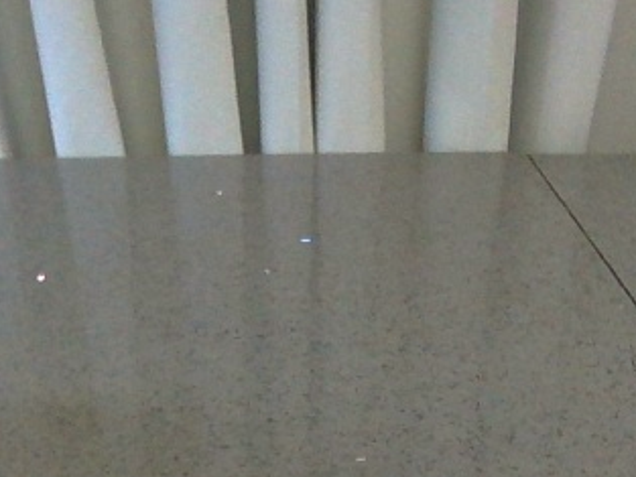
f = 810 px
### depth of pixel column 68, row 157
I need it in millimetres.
730 mm

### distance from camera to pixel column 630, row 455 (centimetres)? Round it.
35 cm

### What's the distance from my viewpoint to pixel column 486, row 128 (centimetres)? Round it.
73 cm

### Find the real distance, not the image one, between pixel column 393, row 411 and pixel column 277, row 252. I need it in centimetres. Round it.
19 cm

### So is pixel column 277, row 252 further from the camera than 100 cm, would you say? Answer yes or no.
no

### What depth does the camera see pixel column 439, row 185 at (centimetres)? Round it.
66 cm

